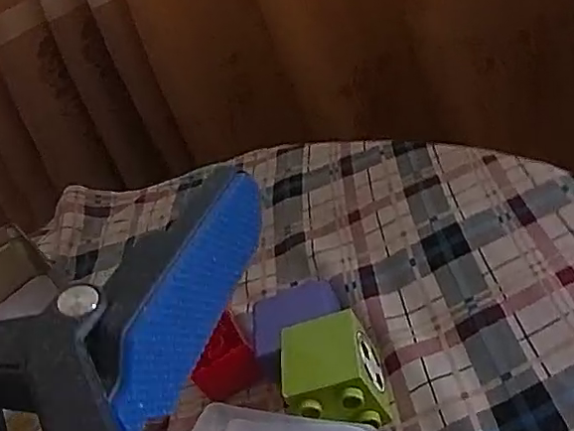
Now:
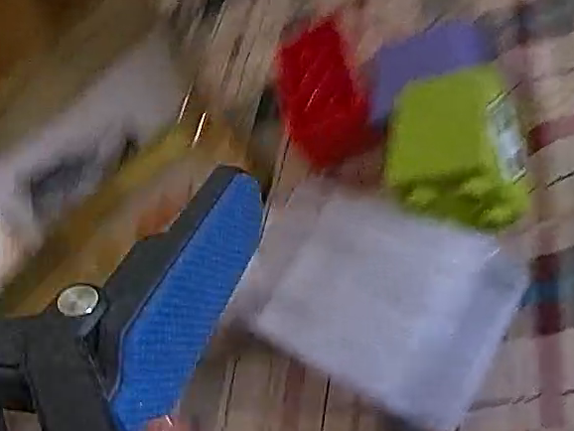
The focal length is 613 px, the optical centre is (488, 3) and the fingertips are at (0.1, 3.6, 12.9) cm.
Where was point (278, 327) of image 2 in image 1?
out of view
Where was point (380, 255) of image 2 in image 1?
out of view
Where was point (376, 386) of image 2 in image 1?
out of view
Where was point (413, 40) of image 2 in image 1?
[280, 296]
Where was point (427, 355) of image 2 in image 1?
out of view
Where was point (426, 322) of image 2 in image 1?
out of view
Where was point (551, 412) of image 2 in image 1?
out of view
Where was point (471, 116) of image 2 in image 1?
[347, 340]
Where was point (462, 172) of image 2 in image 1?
[342, 384]
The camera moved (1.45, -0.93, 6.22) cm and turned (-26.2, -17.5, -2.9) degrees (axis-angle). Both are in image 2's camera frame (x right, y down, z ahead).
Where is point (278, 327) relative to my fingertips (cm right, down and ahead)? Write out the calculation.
In image 1: out of view, so can't triangulate
Estimated depth ≈ 14.9 cm
Right of the camera ≈ -6.0 cm
Down from the camera ≈ 9.2 cm
Offset = (right, down, depth) − fingertips = (-6.0, 9.2, 14.9) − (0.1, 3.6, 12.9) = (-6.1, 5.6, 2.0) cm
Between the fingers? no
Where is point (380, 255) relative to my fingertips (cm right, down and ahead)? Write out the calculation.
In image 1: out of view, so can't triangulate
Estimated depth ≈ 15.4 cm
Right of the camera ≈ -2.9 cm
Down from the camera ≈ 6.8 cm
Offset = (right, down, depth) − fingertips = (-2.9, 6.8, 15.4) − (0.1, 3.6, 12.9) = (-3.0, 3.2, 2.5) cm
Between the fingers? no
